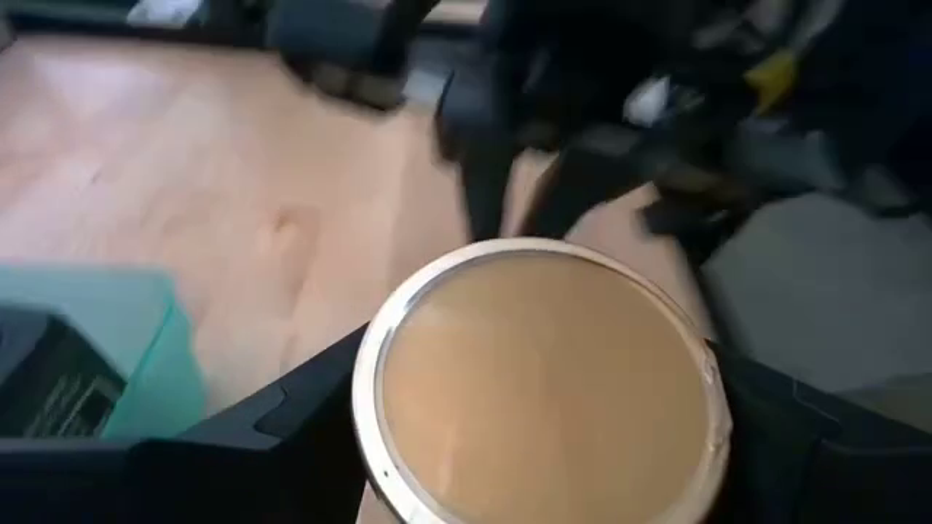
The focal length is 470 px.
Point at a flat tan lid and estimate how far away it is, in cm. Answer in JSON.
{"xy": [539, 380], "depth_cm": 8.7}
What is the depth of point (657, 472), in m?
0.08
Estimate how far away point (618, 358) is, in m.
0.09
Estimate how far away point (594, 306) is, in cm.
9.3
